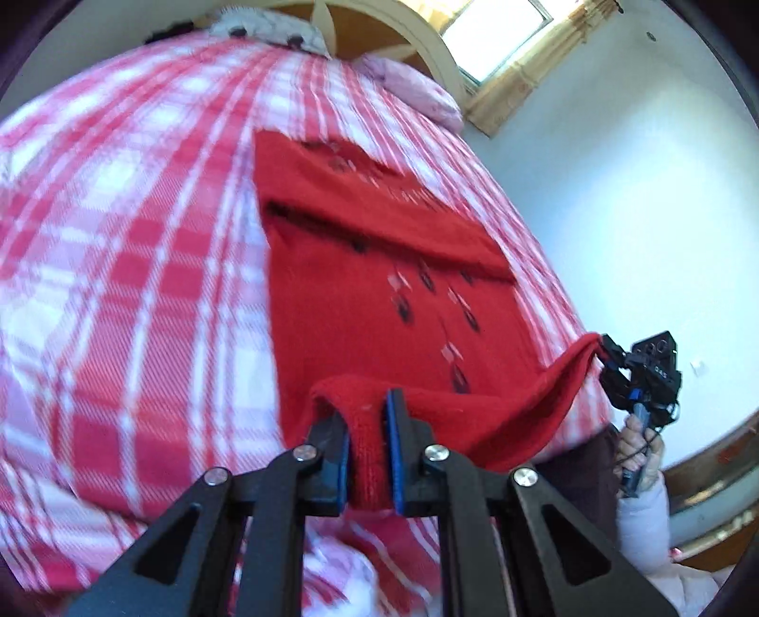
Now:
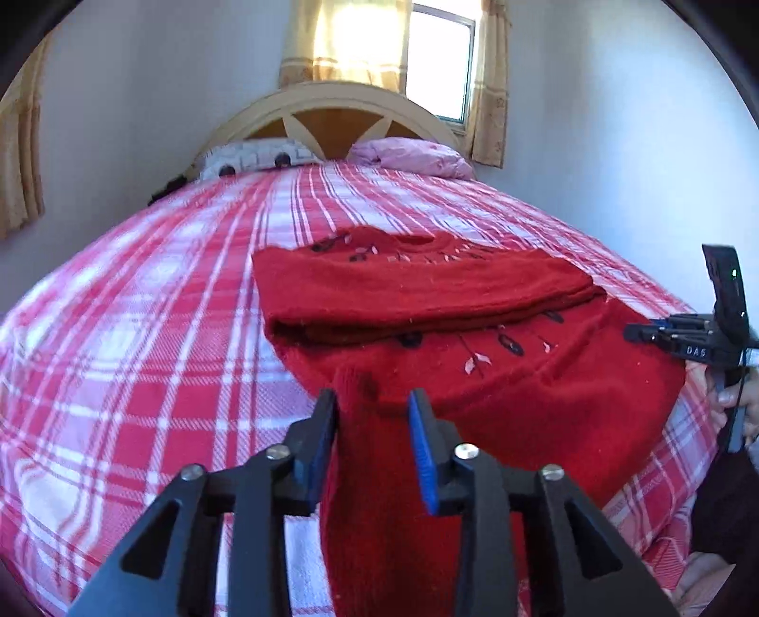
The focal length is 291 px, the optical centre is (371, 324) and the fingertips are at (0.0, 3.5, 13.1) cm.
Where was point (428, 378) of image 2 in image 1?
[366, 280]
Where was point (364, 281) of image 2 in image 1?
[340, 190]
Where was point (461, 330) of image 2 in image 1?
[396, 255]
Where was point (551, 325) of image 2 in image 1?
[464, 284]
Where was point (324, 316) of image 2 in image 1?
[310, 208]
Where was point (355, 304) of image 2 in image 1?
[330, 207]
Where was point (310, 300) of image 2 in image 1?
[297, 191]
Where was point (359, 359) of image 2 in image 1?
[321, 246]
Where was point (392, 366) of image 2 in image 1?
[343, 261]
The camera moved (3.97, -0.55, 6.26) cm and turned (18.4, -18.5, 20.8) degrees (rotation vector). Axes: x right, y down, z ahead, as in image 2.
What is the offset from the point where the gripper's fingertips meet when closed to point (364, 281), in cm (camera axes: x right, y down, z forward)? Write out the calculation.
Match in image 1: (340, 190)
Lens distortion: too large to triangulate
Estimated depth ≈ 25.2 cm
Right of the camera = (x - centre x) * depth / focal length = (364 - 371) * 25.2 / 291 = -0.6 cm
Down from the camera = (y - centre y) * depth / focal length = (281 - 324) * 25.2 / 291 = -3.7 cm
Offset = (right, down, depth) - fingertips = (-0.6, -3.7, 25.2) - (0.0, 3.5, 13.1) = (-0.6, -7.2, 12.1) cm
Would the fingertips close on that exact spot? no
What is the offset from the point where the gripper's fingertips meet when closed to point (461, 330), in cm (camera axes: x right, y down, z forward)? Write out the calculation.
Match in image 1: (396, 255)
Lens distortion: too large to triangulate
Estimated depth ≈ 23.3 cm
Right of the camera ≈ 7.5 cm
Down from the camera ≈ 0.5 cm
Offset = (right, down, depth) - fingertips = (7.5, 0.5, 23.3) - (0.0, 3.5, 13.1) = (7.5, -3.0, 10.2) cm
Would the fingertips close on that exact spot? no
